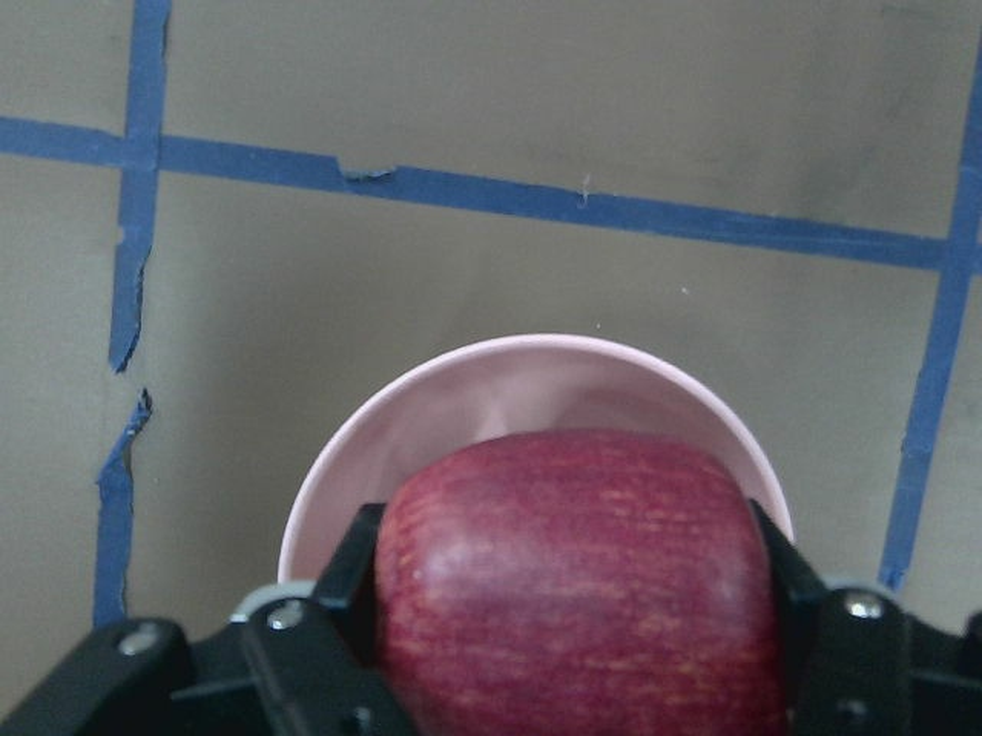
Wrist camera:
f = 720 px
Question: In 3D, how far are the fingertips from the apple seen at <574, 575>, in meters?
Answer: about 0.05 m

